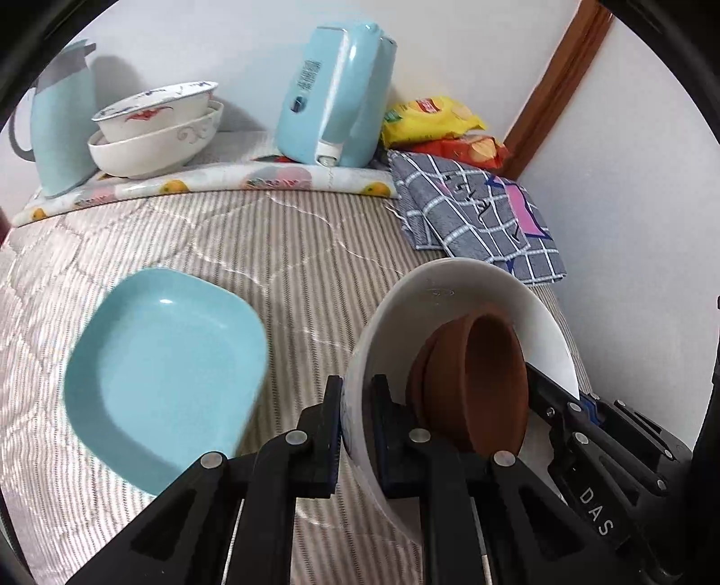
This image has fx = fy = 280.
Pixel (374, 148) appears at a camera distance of 13.4 in.
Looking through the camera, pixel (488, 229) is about 12.6 in away.
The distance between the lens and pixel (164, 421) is 5.6 in.
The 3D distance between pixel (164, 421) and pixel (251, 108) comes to 18.0 in.
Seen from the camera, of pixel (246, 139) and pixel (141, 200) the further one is pixel (246, 139).
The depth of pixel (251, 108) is 13.4 in.
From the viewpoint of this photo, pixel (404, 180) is 11.5 in away.
